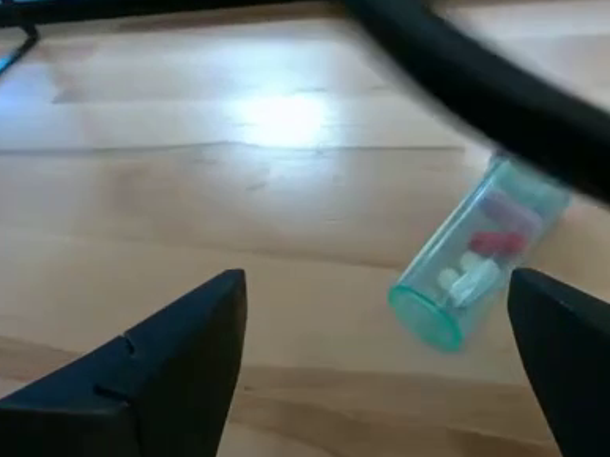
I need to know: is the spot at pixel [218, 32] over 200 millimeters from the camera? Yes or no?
Yes.

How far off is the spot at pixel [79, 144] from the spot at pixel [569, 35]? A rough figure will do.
234 millimeters.

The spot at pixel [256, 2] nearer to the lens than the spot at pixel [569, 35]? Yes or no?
No.

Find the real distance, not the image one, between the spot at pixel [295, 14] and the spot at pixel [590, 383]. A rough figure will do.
263 millimeters.

